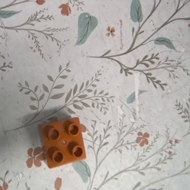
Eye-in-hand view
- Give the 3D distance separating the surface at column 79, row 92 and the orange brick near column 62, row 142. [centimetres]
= 4.8
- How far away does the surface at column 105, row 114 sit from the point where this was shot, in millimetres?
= 196
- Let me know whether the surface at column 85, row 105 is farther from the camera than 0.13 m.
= Yes
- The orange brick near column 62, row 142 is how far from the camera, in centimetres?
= 15.7
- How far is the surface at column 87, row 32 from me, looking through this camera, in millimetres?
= 195
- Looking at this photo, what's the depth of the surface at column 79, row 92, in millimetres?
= 187
